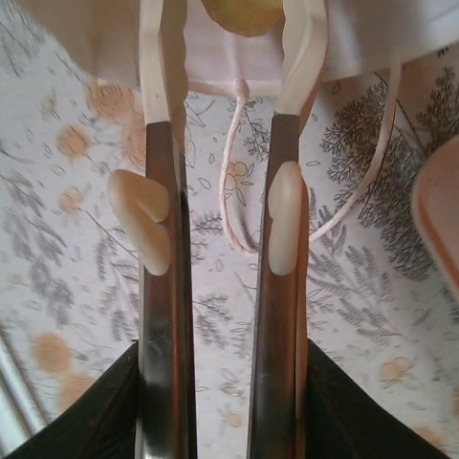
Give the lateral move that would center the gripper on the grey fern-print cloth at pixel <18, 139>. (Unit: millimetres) left by 130 mm
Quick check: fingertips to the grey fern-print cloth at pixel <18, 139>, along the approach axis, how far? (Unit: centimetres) 17.2 cm
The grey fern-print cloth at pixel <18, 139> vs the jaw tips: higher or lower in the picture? higher
